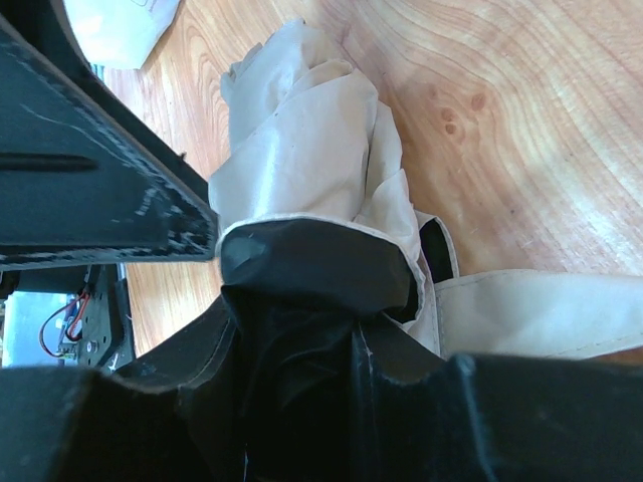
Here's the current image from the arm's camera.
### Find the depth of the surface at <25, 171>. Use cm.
about 9.3 centimeters

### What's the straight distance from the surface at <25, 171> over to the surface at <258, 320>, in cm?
about 6.3 centimeters

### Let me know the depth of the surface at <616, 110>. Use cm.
about 11.0 centimeters

